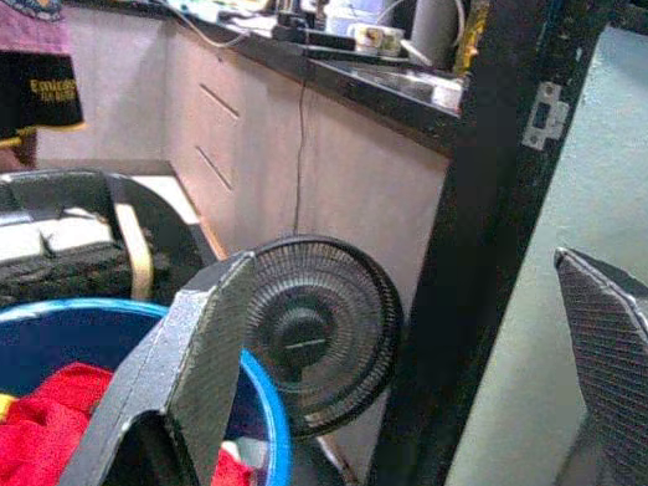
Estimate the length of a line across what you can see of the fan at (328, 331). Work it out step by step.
Actual size ≈ 28.9 cm
Opposite edges: (281, 240), (367, 406)
Apparent size = √((367 − 281)² + (406 − 240)²) = 187 px
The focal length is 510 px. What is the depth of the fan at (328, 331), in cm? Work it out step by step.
Distance from the camera = focal length × actual size / apparent size = 510 × 28.9 / 187 = 78.8 cm
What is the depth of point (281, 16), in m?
1.114
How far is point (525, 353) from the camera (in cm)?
60.7
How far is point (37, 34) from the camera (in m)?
1.194
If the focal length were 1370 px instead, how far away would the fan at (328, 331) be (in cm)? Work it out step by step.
Distance from the camera = focal length × actual size / apparent size = 1370 × 28.9 / 187 = 211.7 cm
